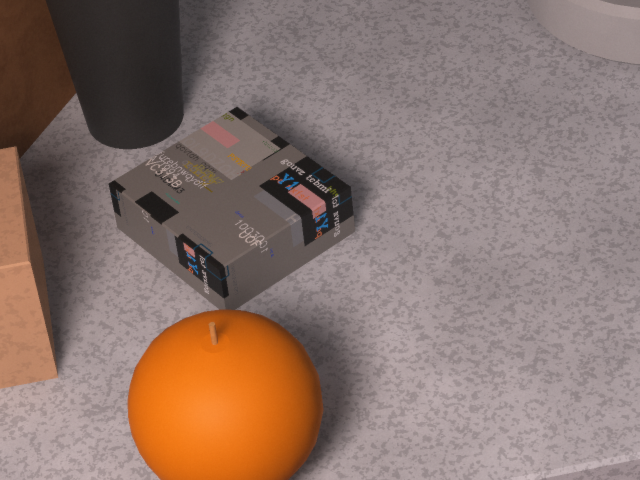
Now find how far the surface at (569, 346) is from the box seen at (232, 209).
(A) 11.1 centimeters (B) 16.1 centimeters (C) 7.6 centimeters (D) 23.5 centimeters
B

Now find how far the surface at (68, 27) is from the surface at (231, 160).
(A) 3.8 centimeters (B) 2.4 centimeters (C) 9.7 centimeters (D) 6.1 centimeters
C

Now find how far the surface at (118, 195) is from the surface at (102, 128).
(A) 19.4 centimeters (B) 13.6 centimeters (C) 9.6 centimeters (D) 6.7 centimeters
D

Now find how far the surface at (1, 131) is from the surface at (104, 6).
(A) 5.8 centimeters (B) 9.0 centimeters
B

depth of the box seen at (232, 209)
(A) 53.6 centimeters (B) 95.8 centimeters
B

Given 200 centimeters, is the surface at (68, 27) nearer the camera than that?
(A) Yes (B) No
A

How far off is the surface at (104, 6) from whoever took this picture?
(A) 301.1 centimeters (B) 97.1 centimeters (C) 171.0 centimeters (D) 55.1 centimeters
B

